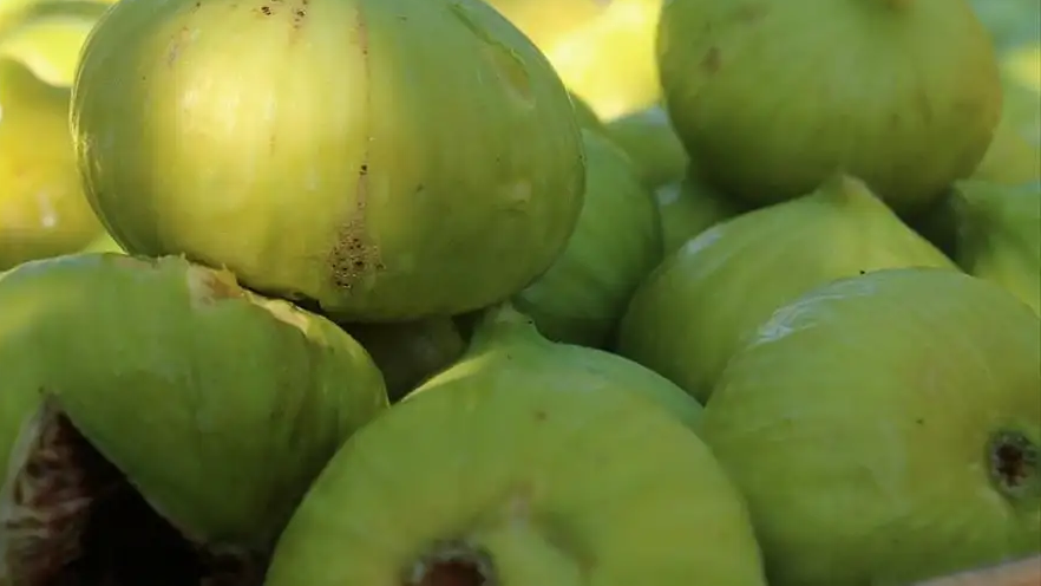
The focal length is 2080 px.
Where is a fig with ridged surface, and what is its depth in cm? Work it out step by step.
Position in the image: (327, 124)
Edges: (84, 53), (578, 200)
Size in pixels = √((578 − 84)² + (200 − 53)²) = 515 px
Actual size ≈ 4.9 cm
Depth = focal length × actual size ÷ size in pixels = 2080 × 4.9 ÷ 515 = 19.8 cm
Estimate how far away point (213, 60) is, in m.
0.20
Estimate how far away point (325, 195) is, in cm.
19.5
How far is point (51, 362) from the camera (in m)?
0.18
